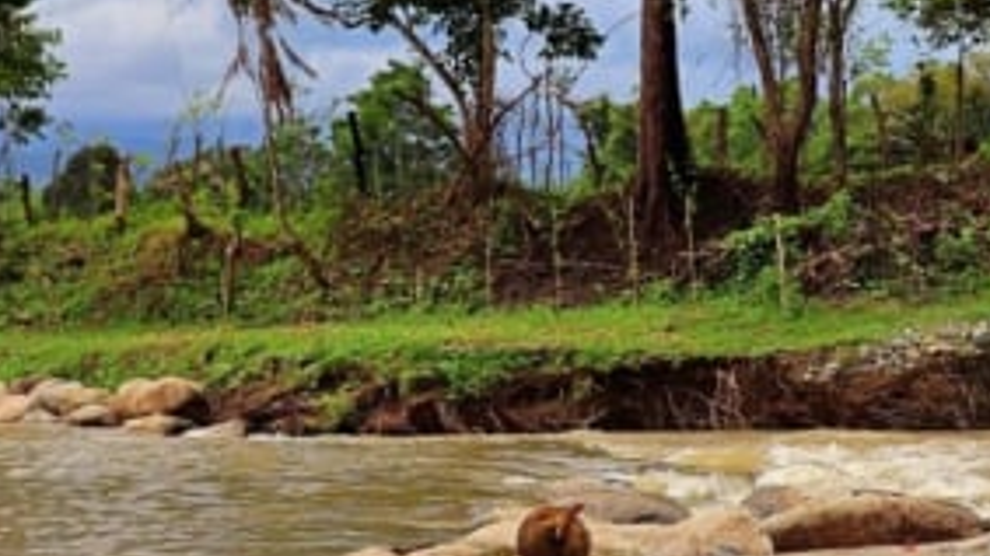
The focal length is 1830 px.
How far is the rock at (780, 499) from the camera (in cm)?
944.5
